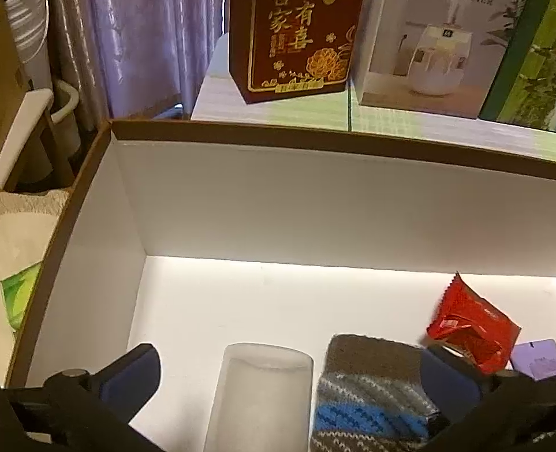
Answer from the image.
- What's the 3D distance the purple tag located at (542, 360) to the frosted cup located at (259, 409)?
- 7.7 inches
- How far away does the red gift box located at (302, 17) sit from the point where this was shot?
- 13.6 inches
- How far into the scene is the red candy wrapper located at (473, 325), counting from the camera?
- 9.5 inches
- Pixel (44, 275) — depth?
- 5.9 inches
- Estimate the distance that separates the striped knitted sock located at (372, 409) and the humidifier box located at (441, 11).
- 12.9 inches
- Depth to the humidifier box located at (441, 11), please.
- 13.0 inches
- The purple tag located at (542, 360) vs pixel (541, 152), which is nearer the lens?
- The purple tag located at (542, 360)
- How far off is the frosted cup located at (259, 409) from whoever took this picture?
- 8.5 inches
